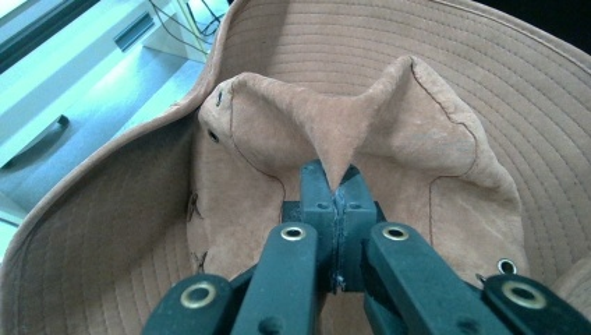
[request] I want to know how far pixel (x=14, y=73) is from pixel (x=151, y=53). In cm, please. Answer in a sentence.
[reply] A straight line from pixel (x=14, y=73) to pixel (x=151, y=53) would be 90 cm long.
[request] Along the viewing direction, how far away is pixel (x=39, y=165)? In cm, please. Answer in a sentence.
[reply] Pixel (x=39, y=165) appears at a camera distance of 152 cm.
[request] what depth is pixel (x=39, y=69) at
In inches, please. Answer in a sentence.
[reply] From the lens, pixel (x=39, y=69) is about 44 in away.
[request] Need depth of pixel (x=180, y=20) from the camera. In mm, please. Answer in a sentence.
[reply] The depth of pixel (x=180, y=20) is 1485 mm.
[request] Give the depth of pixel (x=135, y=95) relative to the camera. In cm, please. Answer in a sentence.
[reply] In camera coordinates, pixel (x=135, y=95) has a depth of 167 cm.
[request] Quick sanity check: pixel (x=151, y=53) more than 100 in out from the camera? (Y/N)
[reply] N
